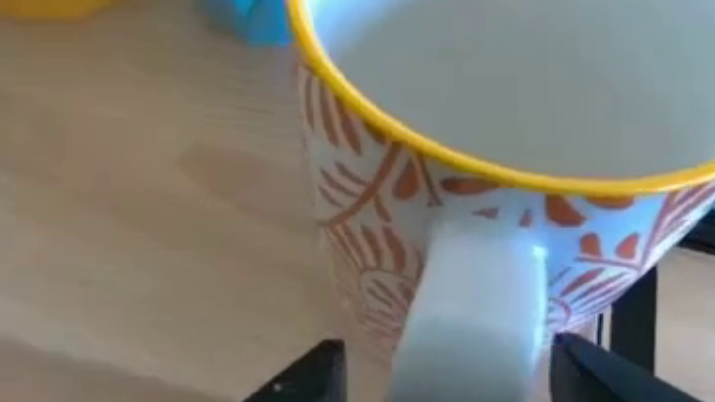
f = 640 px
Right now, the white handle is 27 millimetres from the gripper tips.
Seen from the wrist camera, the orange-patterned mug at pixel (480, 230) sits off the gripper axis vertically, at 27 millimetres up.
The orange-patterned mug at pixel (480, 230) sits 93 millimetres from the camera.
